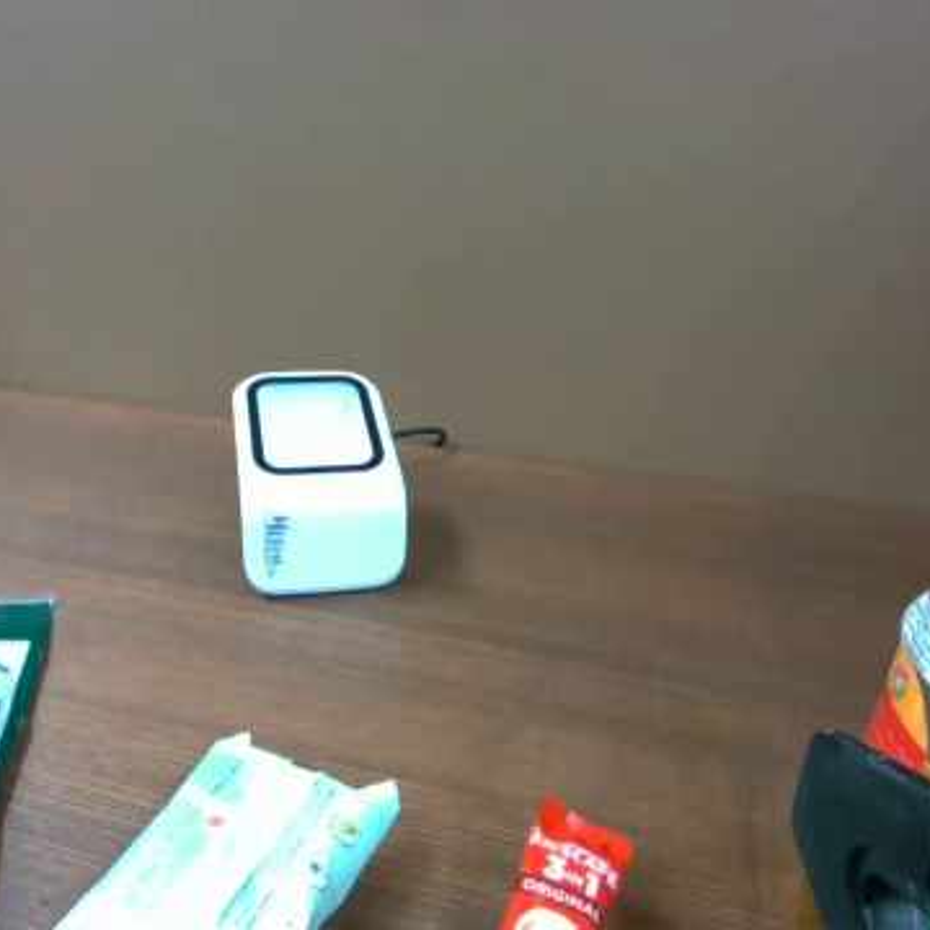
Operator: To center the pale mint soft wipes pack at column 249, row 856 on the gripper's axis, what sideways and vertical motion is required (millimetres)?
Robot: Go 46mm left and 154mm down.
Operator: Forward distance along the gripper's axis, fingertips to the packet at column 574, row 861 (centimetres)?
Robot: 10.6cm.
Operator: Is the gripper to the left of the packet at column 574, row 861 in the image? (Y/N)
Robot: Y
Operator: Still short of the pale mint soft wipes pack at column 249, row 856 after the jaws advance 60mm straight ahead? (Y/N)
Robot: Y
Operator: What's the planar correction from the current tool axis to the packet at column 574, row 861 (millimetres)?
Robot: It's 54mm right and 141mm down in the gripper's frame.
